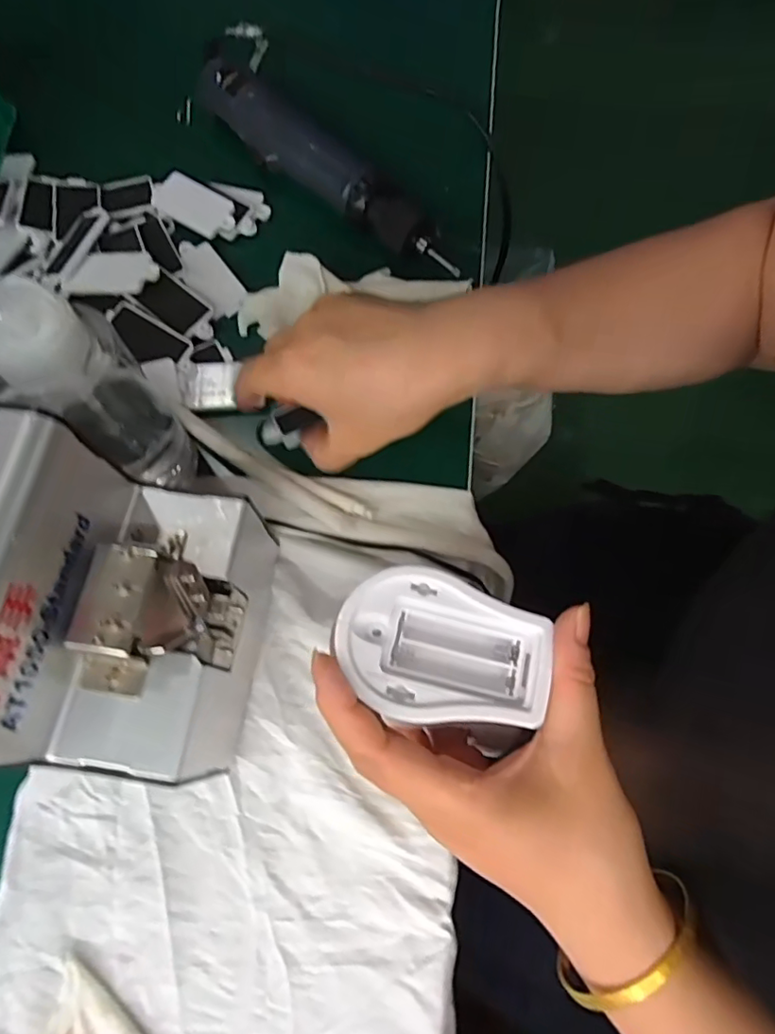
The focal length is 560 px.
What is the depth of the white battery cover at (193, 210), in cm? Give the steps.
Edge pixels: (153, 186), (233, 227)
Physical span across the line of sight ≈ 6.8 cm
Span in the image = √((233 − 153)² + (227 − 186)²) = 90 px
Distance from the camera = focal length × physical span / span in the image = 560 × 6.8 / 90 = 42.3 cm
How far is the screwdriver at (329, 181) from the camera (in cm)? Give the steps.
Edge pixels: (200, 72), (459, 277)
Physical span across the line of sight ≈ 24.4 cm
Span in the image = √((459 − 200)² + (277 − 72)²) = 330 px
Distance from the camera = focal length × physical span / span in the image = 560 × 24.4 / 330 = 41.4 cm
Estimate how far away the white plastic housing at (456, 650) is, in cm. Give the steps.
Edge pixels: (334, 625), (550, 695)
Physical span across the line of sight ≈ 9.7 cm
Span in the image = √((550 − 334)² + (695 − 625)²) = 227 px
Distance from the camera = focal length × physical span / span in the image = 560 × 9.7 / 227 = 23.9 cm
